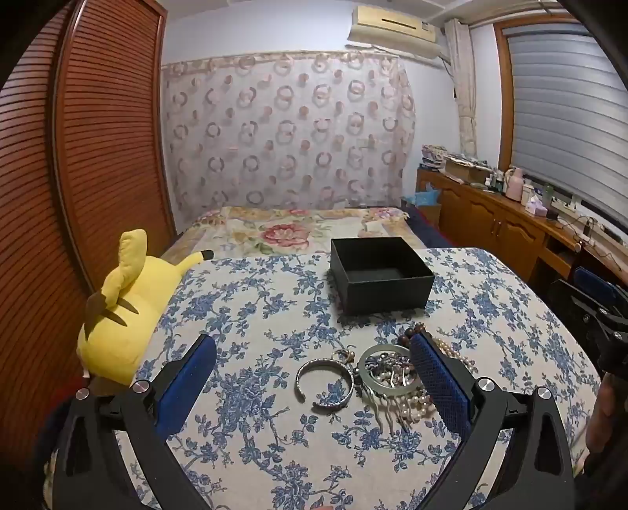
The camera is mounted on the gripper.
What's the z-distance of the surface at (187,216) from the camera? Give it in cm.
Approx. 213.5 cm

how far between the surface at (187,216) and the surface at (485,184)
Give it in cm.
Approx. 270.1 cm

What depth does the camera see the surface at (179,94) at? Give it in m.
Approx. 1.513 m

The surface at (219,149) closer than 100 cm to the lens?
No

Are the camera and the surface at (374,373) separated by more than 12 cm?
Yes

